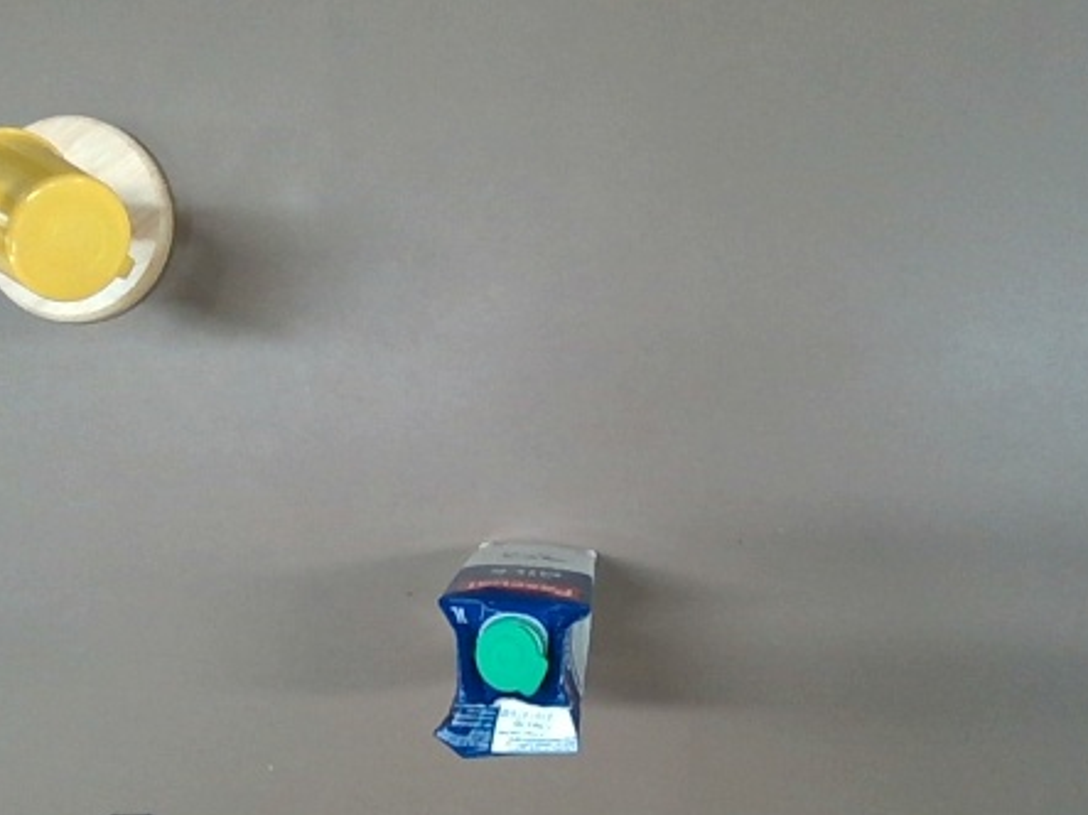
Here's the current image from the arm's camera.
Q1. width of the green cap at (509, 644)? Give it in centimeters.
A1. 3.2 cm.

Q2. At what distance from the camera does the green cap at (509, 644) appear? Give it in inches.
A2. 16.7 in.

